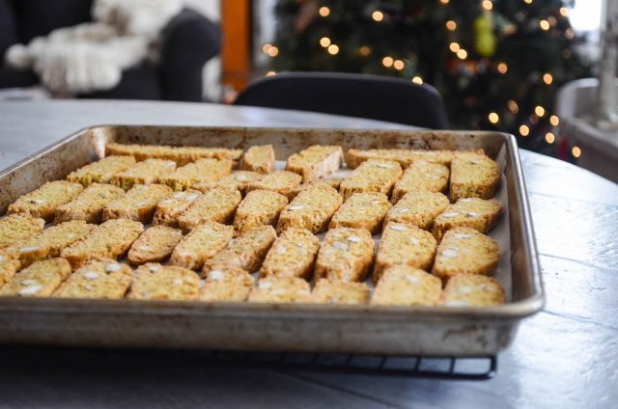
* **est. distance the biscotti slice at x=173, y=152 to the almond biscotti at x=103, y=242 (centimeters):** 25
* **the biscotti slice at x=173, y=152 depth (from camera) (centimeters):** 115
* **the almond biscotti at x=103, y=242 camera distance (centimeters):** 92
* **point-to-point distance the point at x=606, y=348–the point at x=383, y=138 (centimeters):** 39
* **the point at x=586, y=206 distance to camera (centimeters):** 105
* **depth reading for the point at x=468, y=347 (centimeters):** 76
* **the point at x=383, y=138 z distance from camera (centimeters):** 114
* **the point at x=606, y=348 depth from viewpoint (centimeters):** 82
